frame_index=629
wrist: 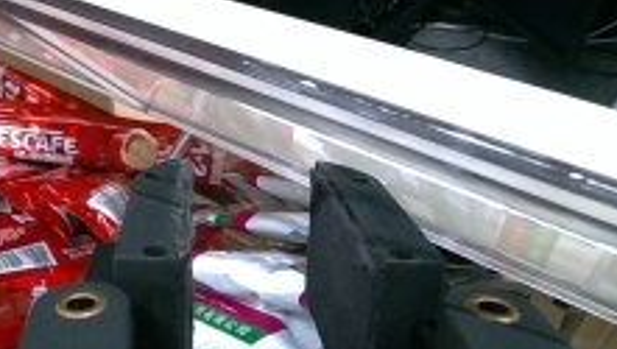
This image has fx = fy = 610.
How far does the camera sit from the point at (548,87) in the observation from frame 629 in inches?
approx. 70.4 inches
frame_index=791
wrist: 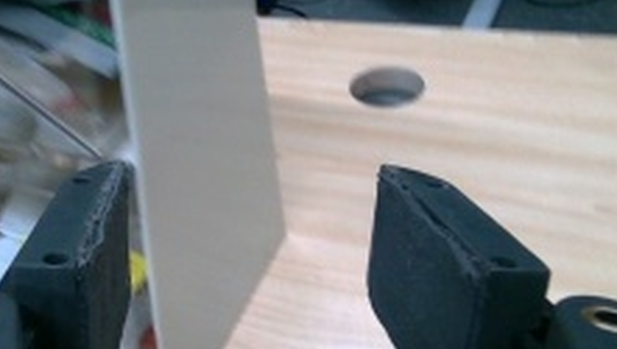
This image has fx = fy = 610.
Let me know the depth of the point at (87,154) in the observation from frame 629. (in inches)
approx. 8.3 inches
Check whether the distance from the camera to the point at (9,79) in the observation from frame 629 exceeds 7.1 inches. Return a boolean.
true
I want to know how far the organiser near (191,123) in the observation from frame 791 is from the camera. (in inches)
approx. 8.6 inches
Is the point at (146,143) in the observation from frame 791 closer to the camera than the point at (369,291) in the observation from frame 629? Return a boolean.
false
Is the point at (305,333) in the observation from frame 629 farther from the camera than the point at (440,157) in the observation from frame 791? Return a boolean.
false
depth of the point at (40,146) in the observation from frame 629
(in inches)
approx. 8.2 inches
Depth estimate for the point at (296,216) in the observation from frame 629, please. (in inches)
approx. 7.6 inches
